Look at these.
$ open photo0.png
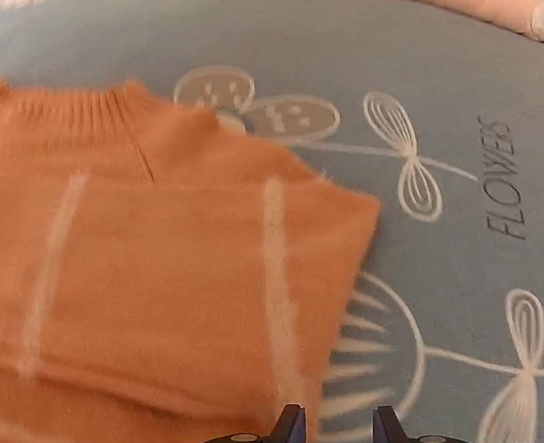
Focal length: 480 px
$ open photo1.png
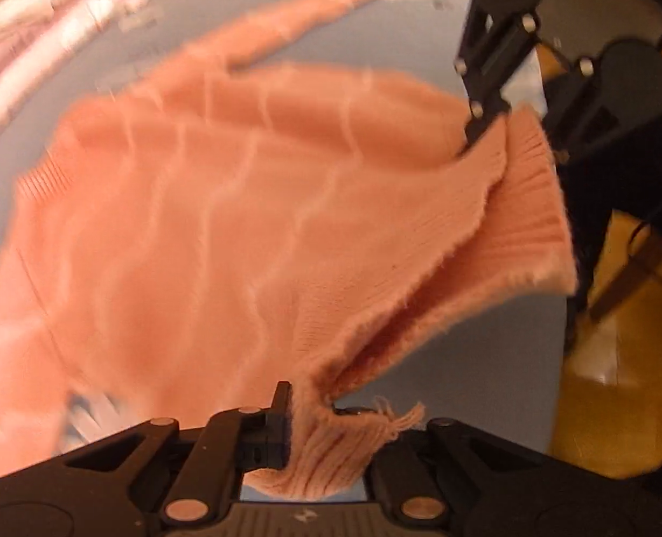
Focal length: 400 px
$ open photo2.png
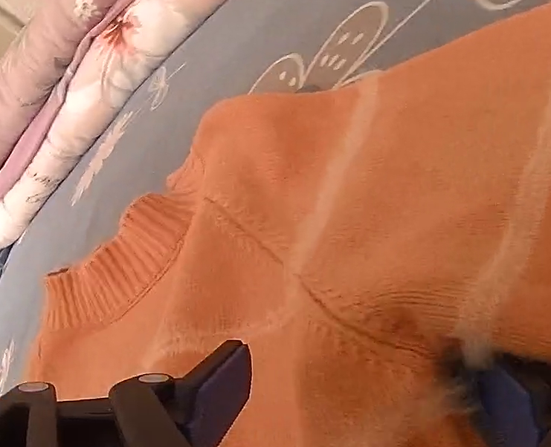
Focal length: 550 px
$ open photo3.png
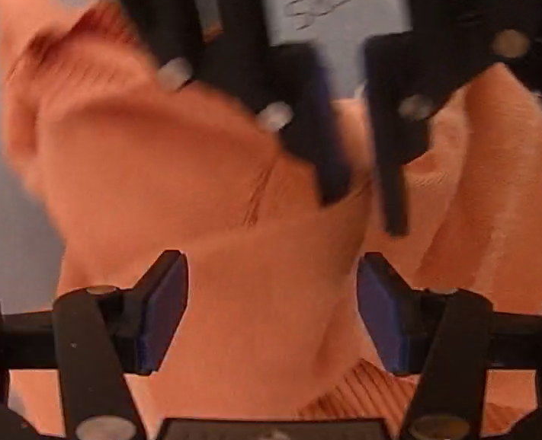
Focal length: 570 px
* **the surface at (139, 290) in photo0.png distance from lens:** 21.0 centimetres
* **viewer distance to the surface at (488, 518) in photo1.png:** 5.6 centimetres
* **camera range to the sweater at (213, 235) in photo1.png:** 32.3 centimetres
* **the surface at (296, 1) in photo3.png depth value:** 38.3 centimetres
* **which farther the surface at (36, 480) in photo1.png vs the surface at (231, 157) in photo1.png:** The surface at (231, 157) in photo1.png
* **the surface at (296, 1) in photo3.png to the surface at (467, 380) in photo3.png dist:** 35.3 centimetres
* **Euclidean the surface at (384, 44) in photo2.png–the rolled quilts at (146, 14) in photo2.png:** 46.8 centimetres
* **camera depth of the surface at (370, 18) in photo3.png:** 35.9 centimetres
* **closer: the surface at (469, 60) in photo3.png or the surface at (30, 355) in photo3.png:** The surface at (30, 355) in photo3.png
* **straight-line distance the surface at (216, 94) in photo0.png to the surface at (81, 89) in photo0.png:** 11.7 centimetres
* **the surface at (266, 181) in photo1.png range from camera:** 34.7 centimetres
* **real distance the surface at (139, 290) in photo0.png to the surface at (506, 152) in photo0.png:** 28.9 centimetres
